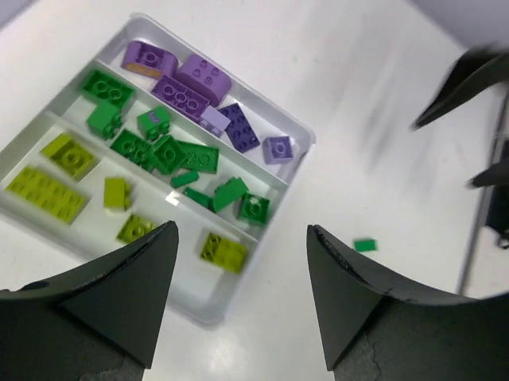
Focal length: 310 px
Reading the photo row by row from the bottom, which of the green brick at (73, 159) or the lilac brick at (199, 75) would you reach first?
the green brick
Which side edge of the image, left or right, would the green brick at (73, 159) reach if pushed sideways along the longest route out?
right
Using clock directions with 12 straight ahead, is the green brick at (73, 159) nearer 9 o'clock or 3 o'clock for someone in front of the camera facing it?
3 o'clock
